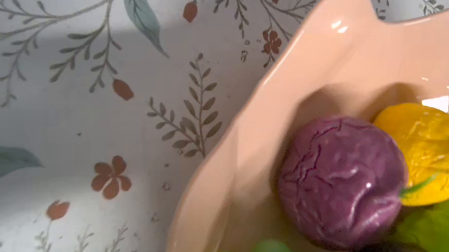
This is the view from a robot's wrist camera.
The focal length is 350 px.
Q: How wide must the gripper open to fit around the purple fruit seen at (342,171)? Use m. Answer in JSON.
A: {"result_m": 0.052}
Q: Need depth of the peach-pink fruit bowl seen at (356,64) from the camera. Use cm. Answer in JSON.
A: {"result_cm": 17.1}
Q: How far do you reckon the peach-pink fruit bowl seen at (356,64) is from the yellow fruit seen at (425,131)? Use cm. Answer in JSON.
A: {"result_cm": 4.6}
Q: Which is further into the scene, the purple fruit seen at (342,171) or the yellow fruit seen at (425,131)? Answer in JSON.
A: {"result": "yellow fruit"}
